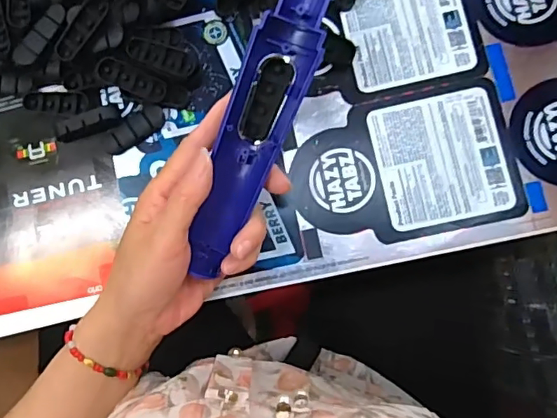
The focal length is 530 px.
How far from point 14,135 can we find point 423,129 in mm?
286

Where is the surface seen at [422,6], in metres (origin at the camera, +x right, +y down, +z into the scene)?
(0.094, -0.138, 0.388)

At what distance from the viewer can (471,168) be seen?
0.374 meters

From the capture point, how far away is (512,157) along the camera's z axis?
377 mm

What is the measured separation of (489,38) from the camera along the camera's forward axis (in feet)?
1.267

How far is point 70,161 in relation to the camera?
0.360m

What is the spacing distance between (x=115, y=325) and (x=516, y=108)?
11.61 inches

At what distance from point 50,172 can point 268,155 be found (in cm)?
16.4

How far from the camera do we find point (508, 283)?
2.061 ft

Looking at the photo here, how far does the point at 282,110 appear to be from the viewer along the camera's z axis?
1.032 feet

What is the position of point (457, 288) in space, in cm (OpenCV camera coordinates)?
(20.3, 9.6, 66.4)

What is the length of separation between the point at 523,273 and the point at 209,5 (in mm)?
419

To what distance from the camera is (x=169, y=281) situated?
30.4 cm

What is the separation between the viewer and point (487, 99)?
38.0cm

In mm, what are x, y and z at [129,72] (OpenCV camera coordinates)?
(-103, -92, 351)

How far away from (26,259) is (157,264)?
0.123 m

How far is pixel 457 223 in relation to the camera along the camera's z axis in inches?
14.54

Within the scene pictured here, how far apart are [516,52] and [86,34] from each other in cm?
28.6
